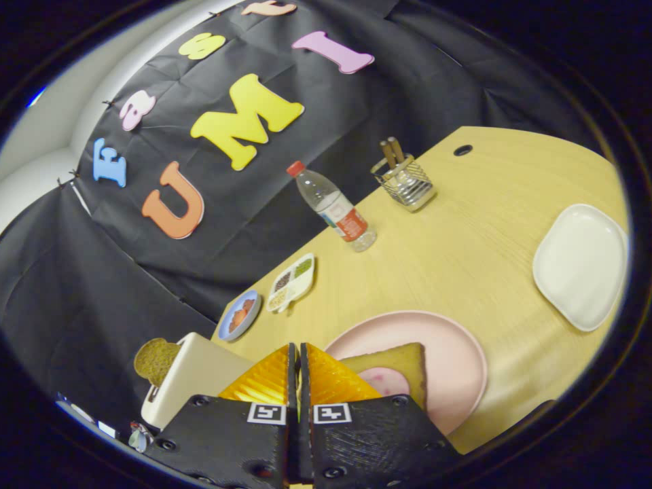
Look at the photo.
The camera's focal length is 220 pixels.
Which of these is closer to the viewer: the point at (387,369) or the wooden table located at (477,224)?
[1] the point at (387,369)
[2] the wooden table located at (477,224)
[1] the point at (387,369)
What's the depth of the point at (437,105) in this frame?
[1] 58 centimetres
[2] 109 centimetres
[1] 58 centimetres
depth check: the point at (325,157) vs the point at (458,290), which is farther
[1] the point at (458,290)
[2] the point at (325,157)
[2] the point at (325,157)
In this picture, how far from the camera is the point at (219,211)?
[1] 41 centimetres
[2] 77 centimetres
[2] 77 centimetres
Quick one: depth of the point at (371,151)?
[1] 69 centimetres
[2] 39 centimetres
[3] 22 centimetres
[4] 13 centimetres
[1] 69 centimetres
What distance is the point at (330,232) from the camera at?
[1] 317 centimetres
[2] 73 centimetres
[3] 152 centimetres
[2] 73 centimetres
